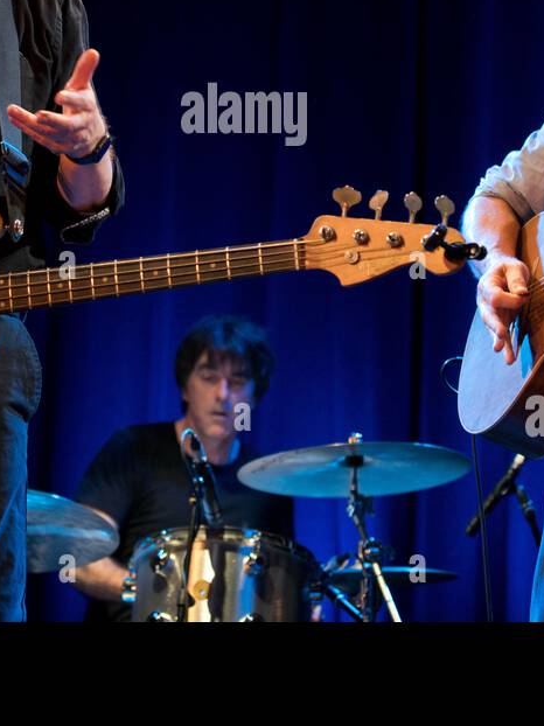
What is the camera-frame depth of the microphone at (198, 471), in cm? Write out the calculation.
Edge pixels: (193, 428), (206, 528)
Real size parallel to the image plane ≈ 33.6 cm
Size in pixels = √((206 − 193)² + (528 − 428)²) = 101 px
Focal length ≈ 1570 px
Depth = focal length × real size ÷ size in pixels = 1570 × 33.6 ÷ 101 = 522.3 cm
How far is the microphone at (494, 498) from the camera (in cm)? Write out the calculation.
Edge pixels: (526, 458), (466, 536)
Real size parallel to the image plane ≈ 32.2 cm
Size in pixels = √((526 − 466)² + (536 − 458)²) = 98 px
Depth = focal length × real size ÷ size in pixels = 1570 × 32.2 ÷ 98 = 515.9 cm
